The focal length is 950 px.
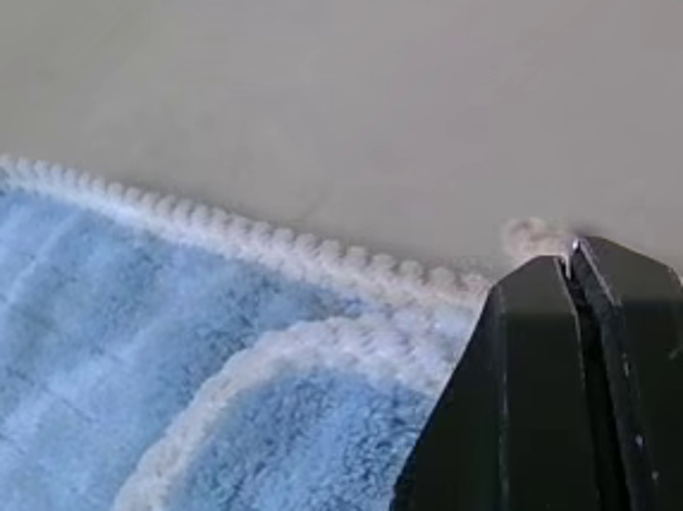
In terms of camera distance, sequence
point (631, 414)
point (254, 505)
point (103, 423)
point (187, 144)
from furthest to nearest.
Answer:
point (187, 144) > point (103, 423) > point (254, 505) > point (631, 414)

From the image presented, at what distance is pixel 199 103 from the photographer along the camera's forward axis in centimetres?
27.2

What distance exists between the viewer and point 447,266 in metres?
0.168

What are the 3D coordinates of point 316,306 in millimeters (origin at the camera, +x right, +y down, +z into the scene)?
(-4, 9, 167)

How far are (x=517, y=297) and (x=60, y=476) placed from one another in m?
0.132

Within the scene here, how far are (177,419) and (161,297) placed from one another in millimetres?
49

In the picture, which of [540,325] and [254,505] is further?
[254,505]

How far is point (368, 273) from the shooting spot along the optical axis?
163mm

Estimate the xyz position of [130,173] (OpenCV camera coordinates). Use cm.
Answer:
(-5.8, -2.3, 27.5)

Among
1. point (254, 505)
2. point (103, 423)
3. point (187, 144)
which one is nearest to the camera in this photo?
point (254, 505)

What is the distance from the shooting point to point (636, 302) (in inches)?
3.00

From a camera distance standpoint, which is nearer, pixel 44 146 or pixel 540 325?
pixel 540 325

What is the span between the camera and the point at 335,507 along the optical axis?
123 millimetres

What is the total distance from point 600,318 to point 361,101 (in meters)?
0.150

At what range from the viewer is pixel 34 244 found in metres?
0.254

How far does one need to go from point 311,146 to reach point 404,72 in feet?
0.092

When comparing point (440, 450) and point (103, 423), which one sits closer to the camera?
point (440, 450)

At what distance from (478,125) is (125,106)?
0.148 meters

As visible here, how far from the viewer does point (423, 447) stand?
72mm

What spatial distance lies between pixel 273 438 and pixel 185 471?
1.9 centimetres

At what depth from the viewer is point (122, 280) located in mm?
220

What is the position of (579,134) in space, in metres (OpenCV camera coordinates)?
(0.043, -0.022, 0.167)

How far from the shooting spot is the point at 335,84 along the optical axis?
0.233 m
